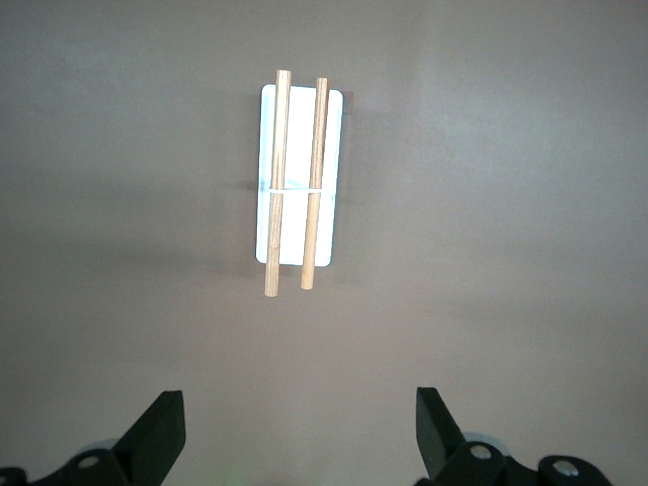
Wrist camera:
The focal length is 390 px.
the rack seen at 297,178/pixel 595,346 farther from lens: pixel 595,346
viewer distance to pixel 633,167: 56.4 centimeters
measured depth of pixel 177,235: 55.3 centimeters
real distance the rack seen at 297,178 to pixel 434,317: 29.6 centimeters
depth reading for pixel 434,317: 60.3 centimeters
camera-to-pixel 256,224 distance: 55.5 centimeters
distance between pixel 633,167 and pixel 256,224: 55.0 centimeters
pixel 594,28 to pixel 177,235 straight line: 63.1 centimeters
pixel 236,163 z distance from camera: 53.5 centimeters
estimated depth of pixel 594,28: 51.8 centimeters
